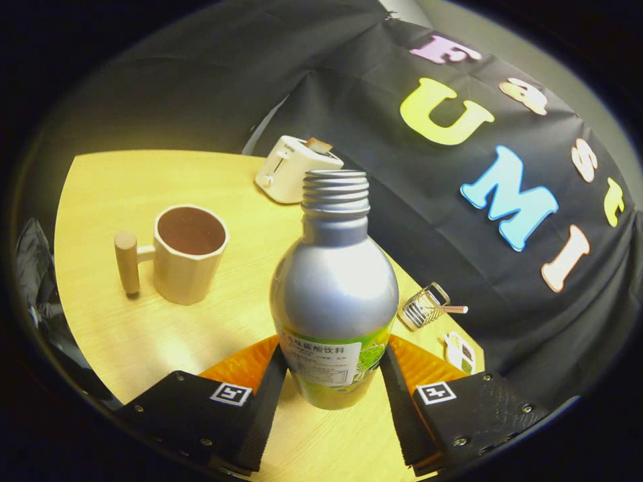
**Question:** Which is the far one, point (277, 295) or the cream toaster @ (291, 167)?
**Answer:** cream toaster @ (291, 167)

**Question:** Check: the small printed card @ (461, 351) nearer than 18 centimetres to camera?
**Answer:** no

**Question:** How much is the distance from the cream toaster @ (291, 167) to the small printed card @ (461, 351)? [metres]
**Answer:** 0.714

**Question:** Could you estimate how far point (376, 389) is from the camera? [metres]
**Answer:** 0.256

